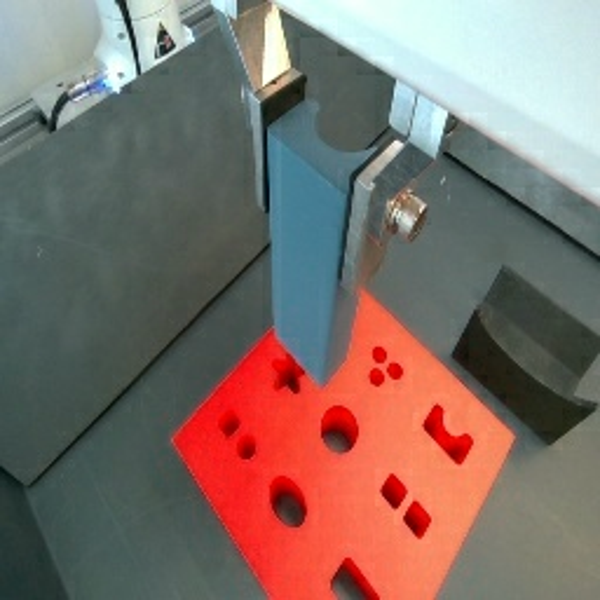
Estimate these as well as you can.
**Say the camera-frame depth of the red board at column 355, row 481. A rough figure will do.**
32 cm

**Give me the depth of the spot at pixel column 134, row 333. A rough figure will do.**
41 cm

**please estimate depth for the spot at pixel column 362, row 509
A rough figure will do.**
31 cm

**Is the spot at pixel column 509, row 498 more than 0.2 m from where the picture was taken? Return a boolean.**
true

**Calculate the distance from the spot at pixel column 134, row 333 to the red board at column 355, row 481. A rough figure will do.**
26 cm

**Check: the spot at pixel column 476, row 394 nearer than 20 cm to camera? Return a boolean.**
false

